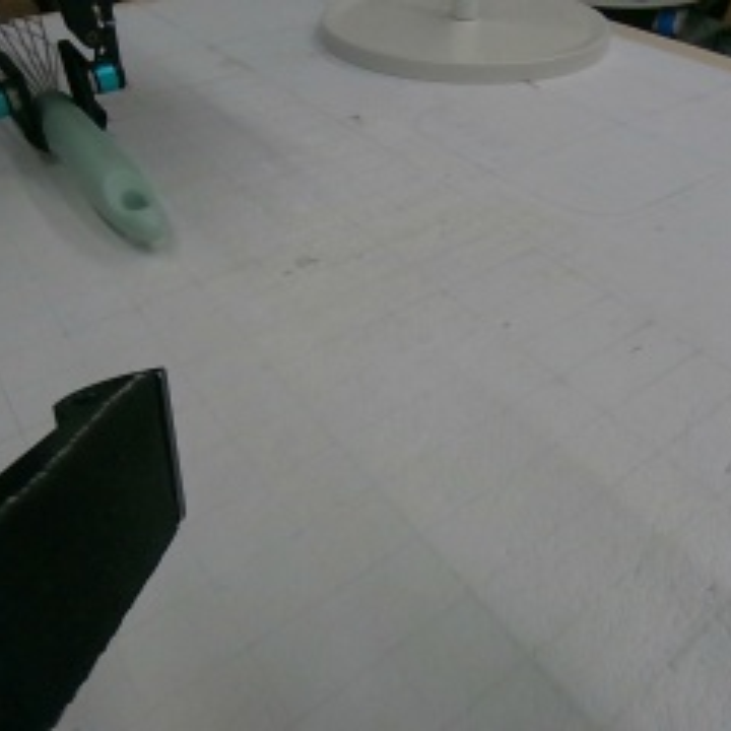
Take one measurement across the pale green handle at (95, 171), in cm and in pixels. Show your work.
Actual span ≈ 2.3 cm
Edges: (79, 186), (120, 149)
Apparent span = sqrt((120 - 79)^2 + (186 - 149)^2) = 55 px
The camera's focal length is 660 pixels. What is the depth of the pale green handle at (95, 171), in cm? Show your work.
Depth = focal length * actual span / apparent span = 660 * 2.3 / 55 = 27.6 cm
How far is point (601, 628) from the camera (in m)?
0.151
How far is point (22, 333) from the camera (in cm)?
22.7
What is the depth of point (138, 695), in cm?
13.9
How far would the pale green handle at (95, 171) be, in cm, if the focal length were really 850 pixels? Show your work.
Depth = focal length * actual span / apparent span = 850 * 2.3 / 55 = 35.5 cm
